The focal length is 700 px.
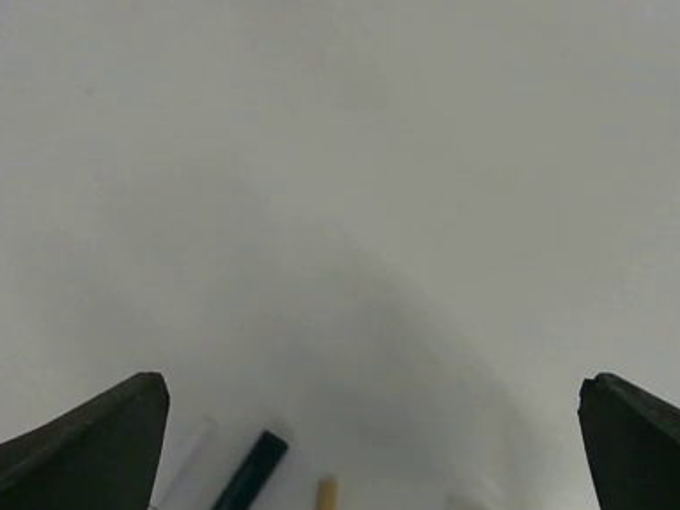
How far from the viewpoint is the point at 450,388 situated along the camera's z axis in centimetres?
28.7

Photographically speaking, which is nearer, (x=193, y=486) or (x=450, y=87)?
(x=193, y=486)

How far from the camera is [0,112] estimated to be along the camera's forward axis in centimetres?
35.8

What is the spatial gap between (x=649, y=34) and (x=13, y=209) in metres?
0.311

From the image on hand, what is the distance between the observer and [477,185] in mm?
311

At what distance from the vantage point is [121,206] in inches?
13.12

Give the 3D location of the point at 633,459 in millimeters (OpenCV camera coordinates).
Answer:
(51, 35, 115)

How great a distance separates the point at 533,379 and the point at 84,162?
232 mm

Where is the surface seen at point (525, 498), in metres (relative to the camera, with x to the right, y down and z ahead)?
(0.074, 0.097, 0.270)

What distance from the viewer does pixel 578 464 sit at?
0.887 feet

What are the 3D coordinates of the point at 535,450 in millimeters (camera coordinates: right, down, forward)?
(79, 79, 275)

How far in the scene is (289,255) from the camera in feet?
1.031

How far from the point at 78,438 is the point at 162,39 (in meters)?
0.287

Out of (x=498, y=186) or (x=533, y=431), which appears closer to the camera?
(x=533, y=431)

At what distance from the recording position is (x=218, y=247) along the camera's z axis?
320mm

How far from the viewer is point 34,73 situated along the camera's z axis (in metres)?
0.361

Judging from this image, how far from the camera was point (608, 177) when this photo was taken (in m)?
0.303

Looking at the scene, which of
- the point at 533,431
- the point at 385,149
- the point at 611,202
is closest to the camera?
the point at 533,431

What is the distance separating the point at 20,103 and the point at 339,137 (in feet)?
0.531

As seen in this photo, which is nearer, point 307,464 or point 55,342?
point 307,464

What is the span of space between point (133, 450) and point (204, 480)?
0.170 m

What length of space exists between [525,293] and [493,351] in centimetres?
2.9

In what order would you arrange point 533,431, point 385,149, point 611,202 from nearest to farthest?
point 533,431, point 611,202, point 385,149
